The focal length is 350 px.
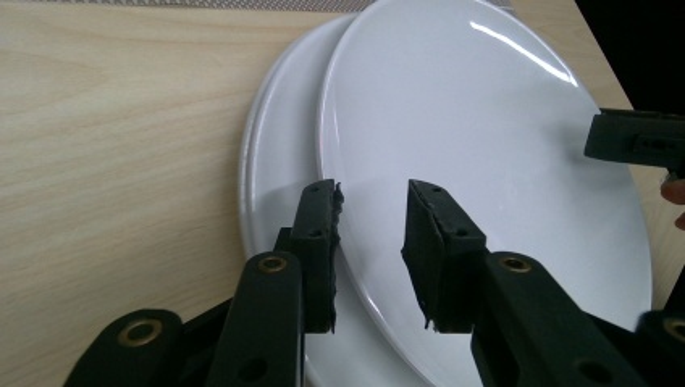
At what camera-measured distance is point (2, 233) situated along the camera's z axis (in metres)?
0.09

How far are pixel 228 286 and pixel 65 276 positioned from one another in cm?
4.4

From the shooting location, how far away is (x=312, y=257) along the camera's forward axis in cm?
7.6

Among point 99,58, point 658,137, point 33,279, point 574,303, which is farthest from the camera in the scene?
point 658,137

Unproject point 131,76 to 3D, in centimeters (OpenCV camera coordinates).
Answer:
(-7.3, -4.1, 12.1)

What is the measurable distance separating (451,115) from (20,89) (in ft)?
0.55

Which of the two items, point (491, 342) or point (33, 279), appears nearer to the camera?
point (491, 342)

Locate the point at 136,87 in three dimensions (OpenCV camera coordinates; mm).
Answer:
(-71, -37, 120)

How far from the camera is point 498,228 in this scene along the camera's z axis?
172 mm

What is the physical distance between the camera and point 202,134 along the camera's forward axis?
12.8 centimetres

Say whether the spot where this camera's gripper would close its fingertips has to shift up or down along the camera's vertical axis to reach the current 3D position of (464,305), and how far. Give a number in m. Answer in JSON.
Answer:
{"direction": "down", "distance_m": 0.017}

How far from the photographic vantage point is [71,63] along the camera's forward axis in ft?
0.37

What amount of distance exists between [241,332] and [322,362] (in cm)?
4.4

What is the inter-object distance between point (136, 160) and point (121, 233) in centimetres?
2.4

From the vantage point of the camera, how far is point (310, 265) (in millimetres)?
76

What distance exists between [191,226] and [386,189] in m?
0.07

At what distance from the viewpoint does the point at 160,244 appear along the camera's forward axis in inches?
4.33

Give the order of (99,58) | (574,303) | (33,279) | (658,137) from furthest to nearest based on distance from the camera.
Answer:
(658,137) → (99,58) → (33,279) → (574,303)

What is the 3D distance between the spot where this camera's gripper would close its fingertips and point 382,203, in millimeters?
17

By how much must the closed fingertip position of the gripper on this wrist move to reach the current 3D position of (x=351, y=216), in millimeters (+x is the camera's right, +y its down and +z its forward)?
(-7, 0, 2)

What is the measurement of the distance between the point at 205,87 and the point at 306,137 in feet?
0.16

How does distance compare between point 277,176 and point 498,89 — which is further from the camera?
point 498,89

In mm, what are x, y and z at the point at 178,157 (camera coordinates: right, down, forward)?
(-57, -13, 121)

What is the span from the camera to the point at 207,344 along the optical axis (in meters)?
0.07

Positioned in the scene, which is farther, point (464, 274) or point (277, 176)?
point (277, 176)

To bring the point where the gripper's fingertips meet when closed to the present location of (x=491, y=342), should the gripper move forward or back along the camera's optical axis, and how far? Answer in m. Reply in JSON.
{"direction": "back", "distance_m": 0.044}

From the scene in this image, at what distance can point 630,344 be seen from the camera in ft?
0.20
